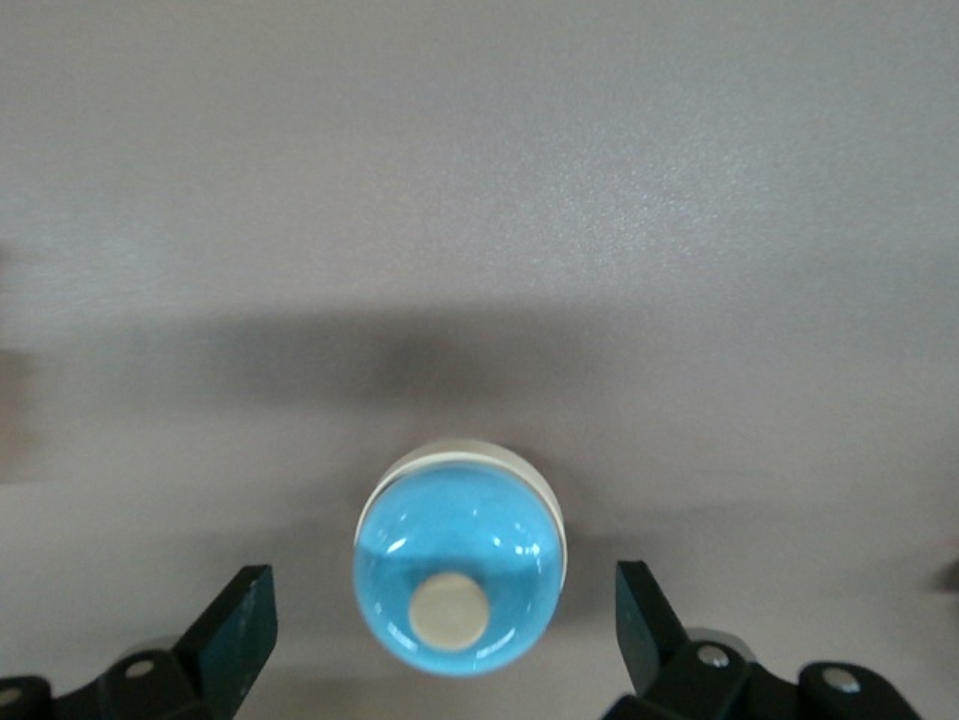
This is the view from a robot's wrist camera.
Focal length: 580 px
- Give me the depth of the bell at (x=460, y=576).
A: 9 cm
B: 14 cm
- B
